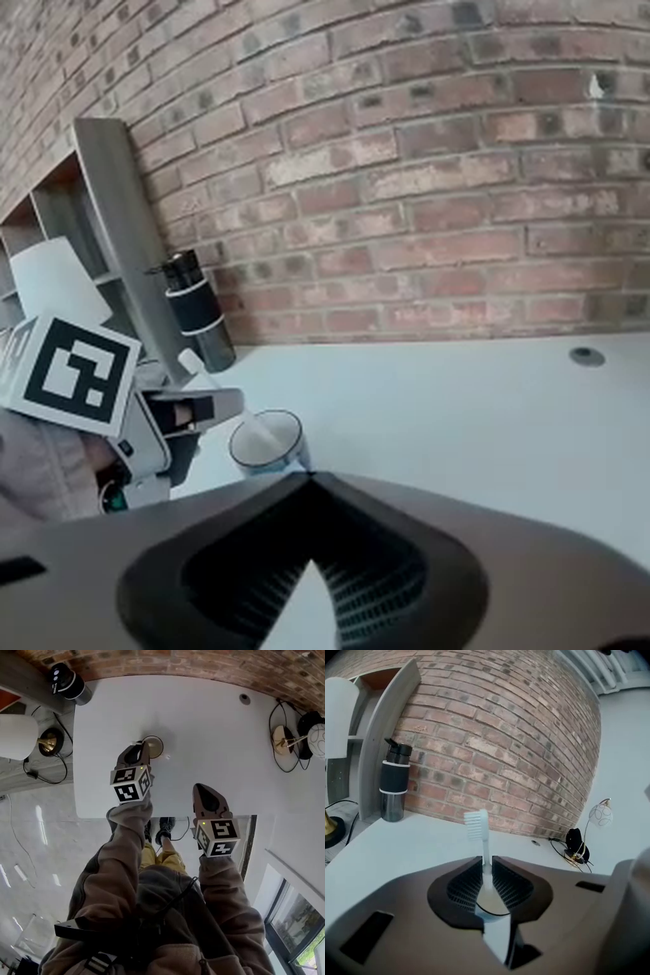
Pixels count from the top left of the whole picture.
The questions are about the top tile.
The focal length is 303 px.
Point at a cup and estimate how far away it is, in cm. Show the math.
Location: (268, 443)
Edges: (228, 444), (302, 440)
Size in the image = √((302 − 228)² + (444 − 440)²) = 74 px
True size ≈ 7.5 cm
Depth = focal length × true size / size in the image = 303 × 7.5 / 74 = 30.7 cm
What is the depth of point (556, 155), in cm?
32.8
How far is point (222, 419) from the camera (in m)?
0.246
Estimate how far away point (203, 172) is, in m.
0.536
